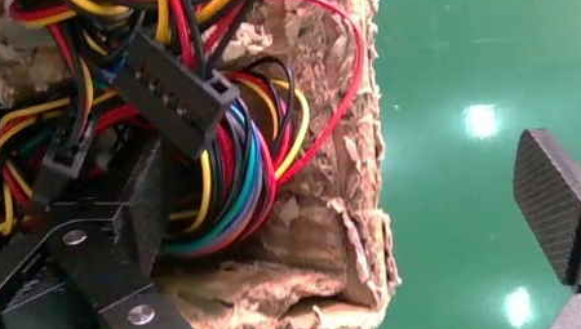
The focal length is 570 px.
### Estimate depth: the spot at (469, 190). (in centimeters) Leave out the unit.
164.1

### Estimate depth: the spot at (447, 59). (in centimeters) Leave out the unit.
159.8

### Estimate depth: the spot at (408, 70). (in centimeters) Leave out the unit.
150.1

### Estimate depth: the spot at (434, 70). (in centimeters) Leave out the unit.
156.2

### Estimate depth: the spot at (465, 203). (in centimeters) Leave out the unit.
162.9

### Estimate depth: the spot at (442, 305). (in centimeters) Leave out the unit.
155.7

